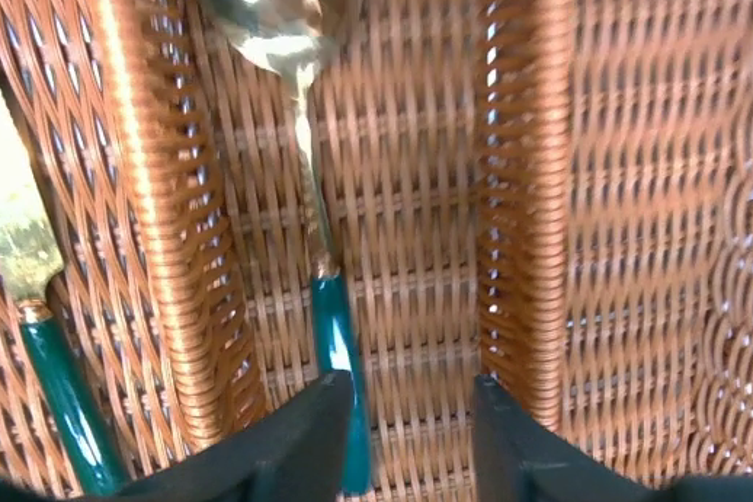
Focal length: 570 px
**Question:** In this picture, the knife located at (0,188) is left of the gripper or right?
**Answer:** Left.

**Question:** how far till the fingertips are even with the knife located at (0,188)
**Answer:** 3.7 centimetres.

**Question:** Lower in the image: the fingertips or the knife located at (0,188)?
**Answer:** The fingertips.

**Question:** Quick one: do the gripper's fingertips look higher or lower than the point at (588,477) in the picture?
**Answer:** Higher.

